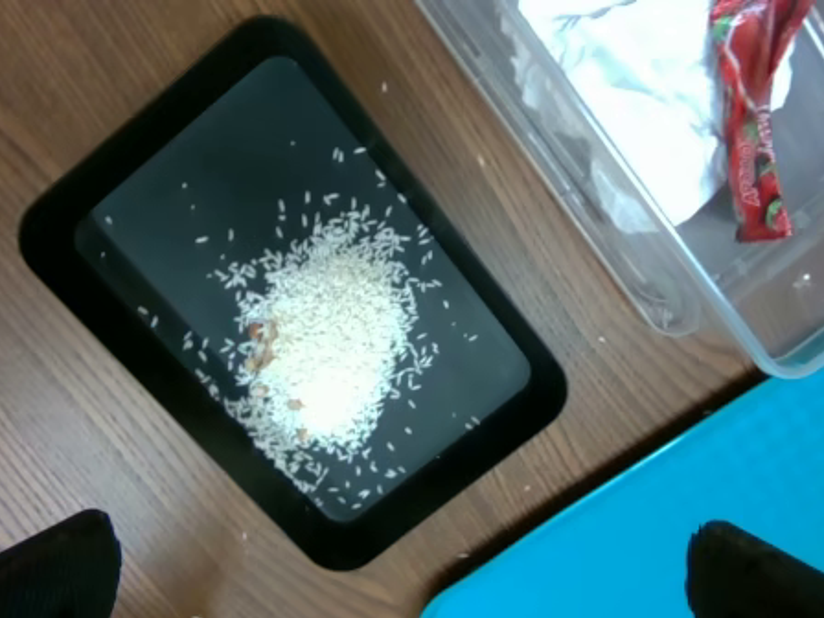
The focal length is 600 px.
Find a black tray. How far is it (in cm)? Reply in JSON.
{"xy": [181, 175], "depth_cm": 34.2}
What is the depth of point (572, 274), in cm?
37.3
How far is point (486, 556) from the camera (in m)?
0.41
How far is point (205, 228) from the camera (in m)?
0.35
